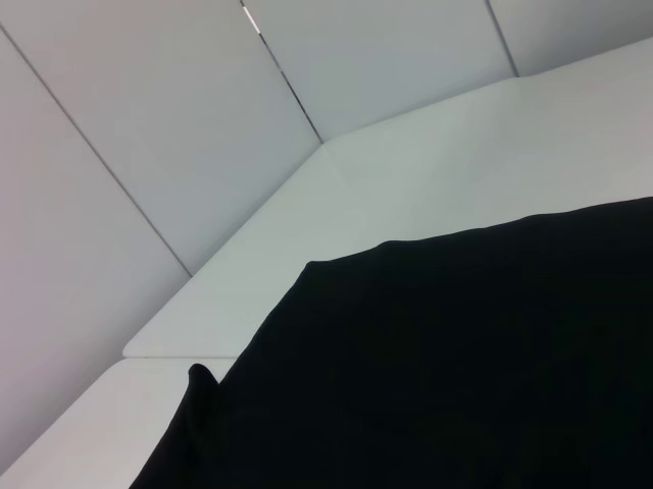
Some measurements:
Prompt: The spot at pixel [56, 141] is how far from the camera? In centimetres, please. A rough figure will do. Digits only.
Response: 85

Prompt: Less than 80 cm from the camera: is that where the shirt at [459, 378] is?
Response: yep

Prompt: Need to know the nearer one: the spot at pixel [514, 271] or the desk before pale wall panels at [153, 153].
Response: spot at pixel [514, 271]

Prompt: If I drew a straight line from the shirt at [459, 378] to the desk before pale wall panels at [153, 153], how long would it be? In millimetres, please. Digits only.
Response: 660

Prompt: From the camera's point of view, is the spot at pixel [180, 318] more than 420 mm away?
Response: yep

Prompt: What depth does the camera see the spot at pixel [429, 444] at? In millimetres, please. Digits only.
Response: 411

